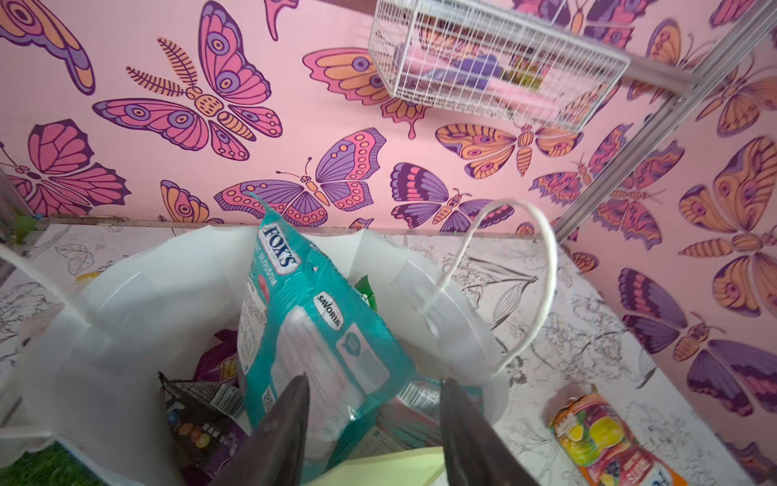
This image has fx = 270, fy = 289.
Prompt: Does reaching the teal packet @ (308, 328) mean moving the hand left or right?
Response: Left.

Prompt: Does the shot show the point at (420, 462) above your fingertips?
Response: No.

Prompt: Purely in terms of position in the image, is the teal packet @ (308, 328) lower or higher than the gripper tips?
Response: Higher.

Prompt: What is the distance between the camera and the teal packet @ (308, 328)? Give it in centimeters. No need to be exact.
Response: About 14 centimeters.

